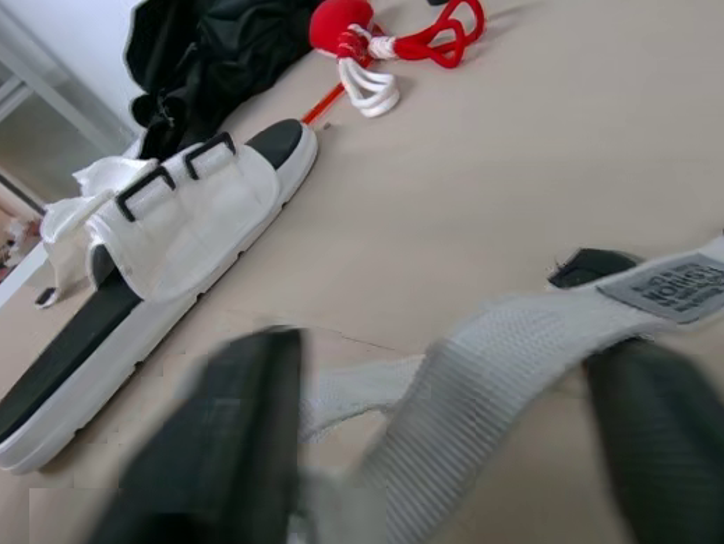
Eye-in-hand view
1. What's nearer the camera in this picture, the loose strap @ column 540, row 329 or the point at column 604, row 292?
The loose strap @ column 540, row 329.
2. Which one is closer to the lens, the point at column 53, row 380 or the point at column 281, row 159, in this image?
The point at column 53, row 380.
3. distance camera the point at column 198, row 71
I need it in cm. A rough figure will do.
54 centimetres.
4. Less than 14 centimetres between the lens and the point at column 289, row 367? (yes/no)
Yes.
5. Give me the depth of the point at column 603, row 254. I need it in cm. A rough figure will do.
17 centimetres.
